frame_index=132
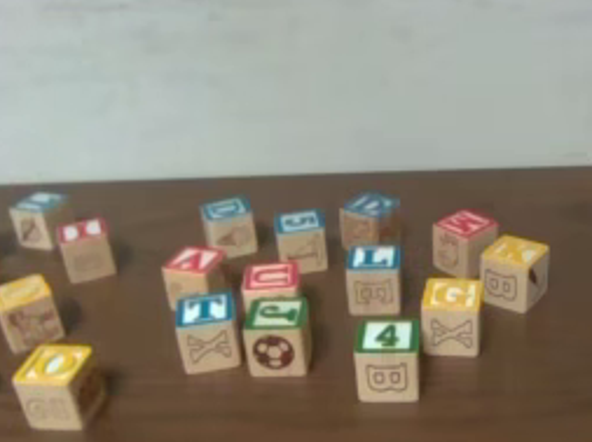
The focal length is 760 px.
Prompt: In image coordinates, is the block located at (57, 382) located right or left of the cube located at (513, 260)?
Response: left

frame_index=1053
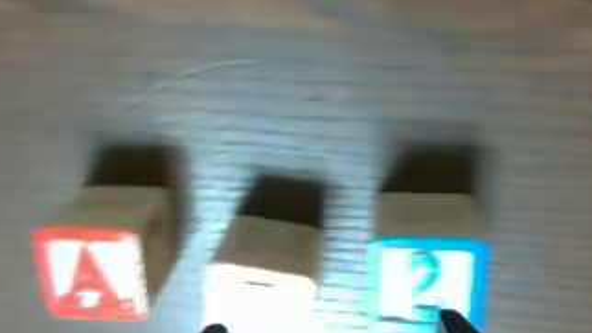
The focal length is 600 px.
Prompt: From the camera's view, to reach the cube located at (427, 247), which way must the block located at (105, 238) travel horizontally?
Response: right

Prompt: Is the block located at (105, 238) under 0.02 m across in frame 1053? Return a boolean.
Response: False

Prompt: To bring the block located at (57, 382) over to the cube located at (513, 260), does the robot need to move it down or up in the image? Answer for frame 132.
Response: up

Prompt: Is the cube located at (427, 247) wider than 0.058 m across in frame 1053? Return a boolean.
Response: False

